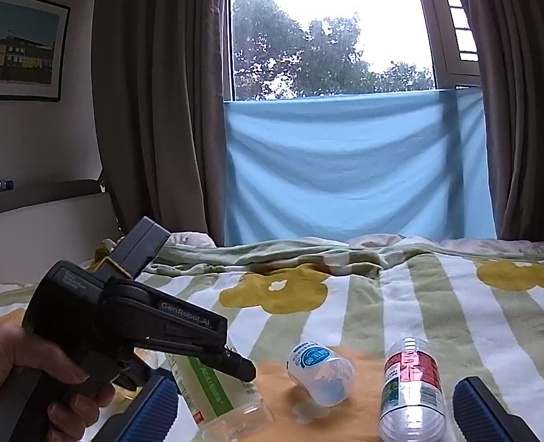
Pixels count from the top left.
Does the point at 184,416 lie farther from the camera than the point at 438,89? No.
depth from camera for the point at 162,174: Roughly 120.9 centimetres.
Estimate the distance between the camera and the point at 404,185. Roughly 120.4 centimetres.
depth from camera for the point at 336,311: Roughly 58.8 centimetres.
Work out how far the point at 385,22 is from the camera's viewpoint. Roughly 118.5 centimetres.
